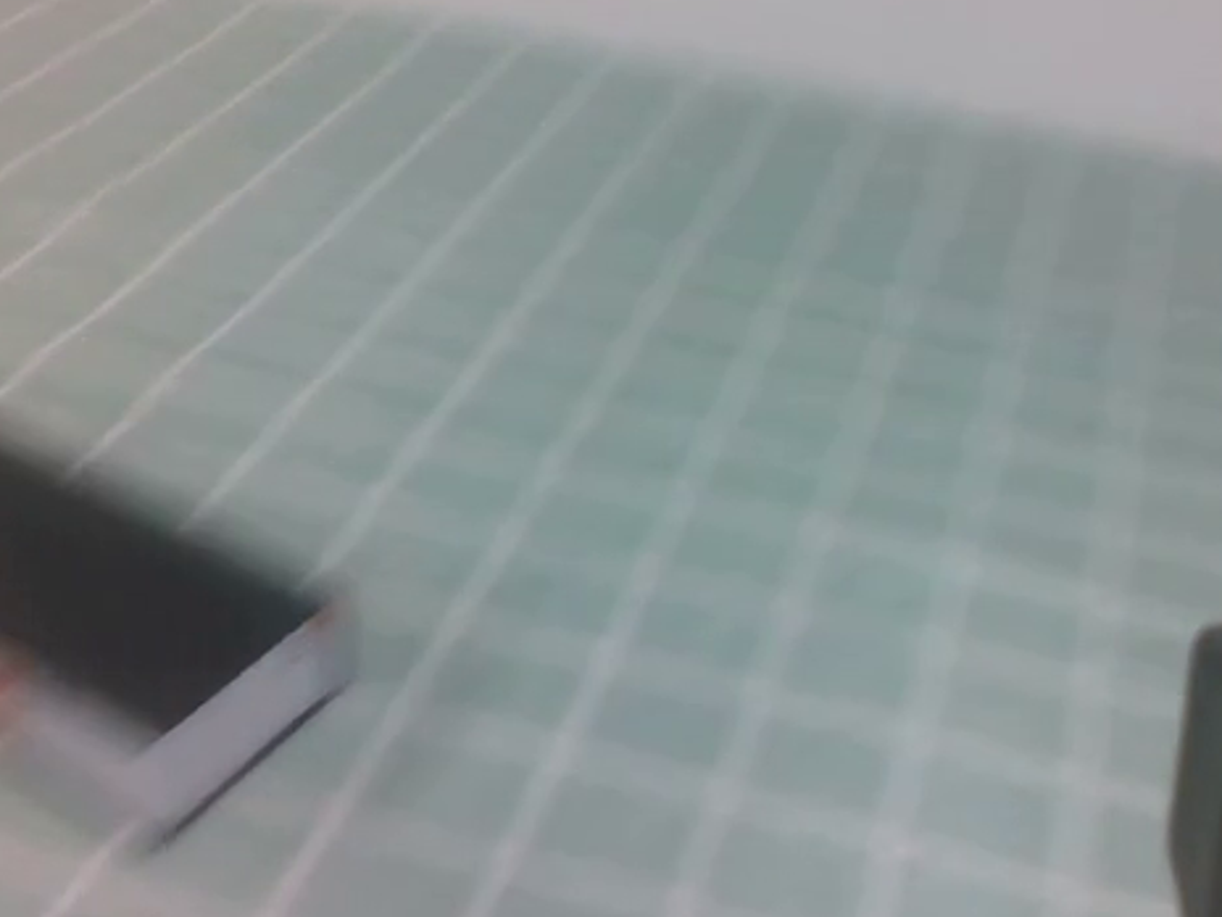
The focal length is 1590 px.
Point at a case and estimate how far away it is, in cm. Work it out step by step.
Position in the image: (96, 583)
Opposite edges: (3, 761), (130, 498)
Apparent size = sqrt((130 - 3)**2 + (761 - 498)**2) = 292 px
Real size ~ 8.0 cm
Distance from the camera = focal length * real size / apparent size = 1590 * 8.0 / 292 = 43.6 cm
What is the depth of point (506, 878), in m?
0.414
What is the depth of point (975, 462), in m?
0.585
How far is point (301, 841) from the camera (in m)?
0.418
